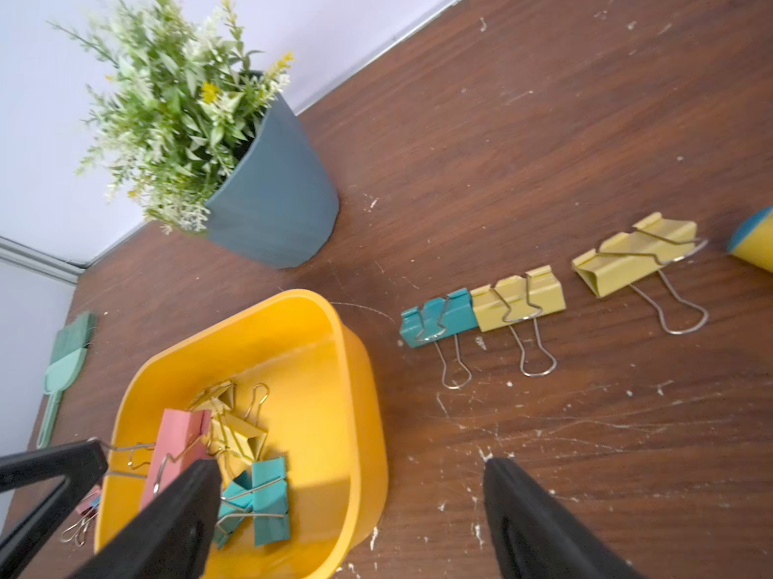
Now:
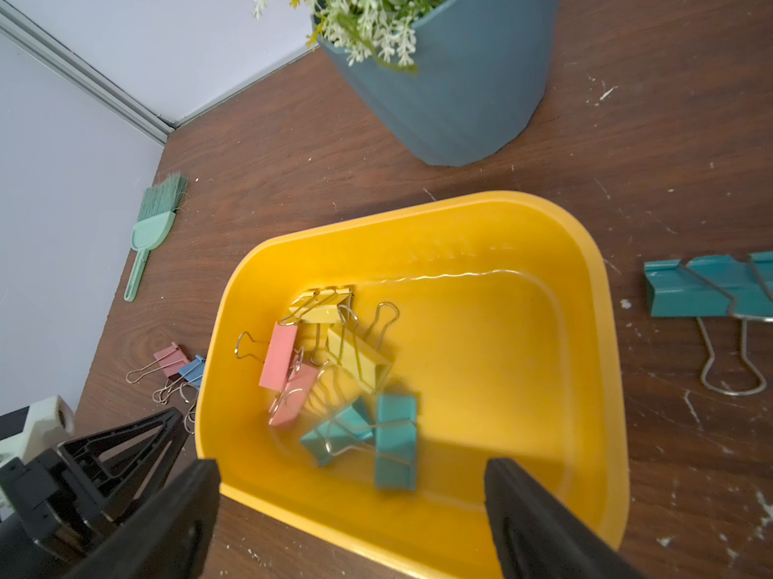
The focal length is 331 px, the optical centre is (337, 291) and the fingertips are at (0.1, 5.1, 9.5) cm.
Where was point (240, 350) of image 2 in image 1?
[134, 461]
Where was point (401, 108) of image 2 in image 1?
[229, 243]
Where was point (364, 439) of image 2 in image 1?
[249, 507]
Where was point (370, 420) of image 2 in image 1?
[247, 488]
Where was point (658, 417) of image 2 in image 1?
[426, 417]
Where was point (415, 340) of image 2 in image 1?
[280, 409]
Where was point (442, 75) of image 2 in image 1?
[241, 224]
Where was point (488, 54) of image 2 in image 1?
[267, 206]
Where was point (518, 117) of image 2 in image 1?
[322, 228]
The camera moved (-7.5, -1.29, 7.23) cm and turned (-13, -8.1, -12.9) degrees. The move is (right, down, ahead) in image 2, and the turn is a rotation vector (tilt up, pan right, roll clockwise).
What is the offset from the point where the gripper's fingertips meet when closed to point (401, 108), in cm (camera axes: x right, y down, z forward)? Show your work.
Match in image 1: (229, 243)
Lens distortion: small
Corrected for the turn = (229, 243) rotated by (13, 8.1, 12.9) degrees = (295, 147)
Disparity in x = 295 − 401 = -106 px
Pixels from centre = 295 − 337 = -42 px
Depth = (focal length × move right − pixels from centre × move ahead) ÷ disparity = (331 × (-7.5) − (-42) × 7.23) ÷ (-106) = (-2482.5 − (-303.66)) ÷ (-106) = -2178.84 ÷ (-106) = 20.6 cm
Right of the camera ≈ 3.9 cm
Down from the camera ≈ -10.7 cm
Offset = (right, down, depth) − fingertips = (3.9, -10.7, 20.6) − (0.1, 5.1, 9.5) = (3.8, -15.8, 11.1) cm
Between the fingers? no
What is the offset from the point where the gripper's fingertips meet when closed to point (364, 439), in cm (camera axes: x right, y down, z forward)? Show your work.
Match in image 1: (249, 507)
Lens distortion: small
Corrected for the turn = (249, 507) rotated by (13, 8.1, 12.9) degrees = (272, 392)
Disparity in x = 272 − 364 = -92 px
Pixels from centre = 272 − 337 = -65 px
Depth = (focal length × move right − pixels from centre × move ahead) ÷ disparity = (331 × (-7.5) − (-65) × 7.23) ÷ (-92) = (-2482.5 − (-469.95)) ÷ (-92) = -2012.55 ÷ (-92) = 21.9 cm
Right of the camera ≈ 1.8 cm
Down from the camera ≈ 9.1 cm
Offset = (right, down, depth) − fingertips = (1.8, 9.1, 21.9) − (0.1, 5.1, 9.5) = (1.7, 4.0, 12.4) cm
Between the fingers? no
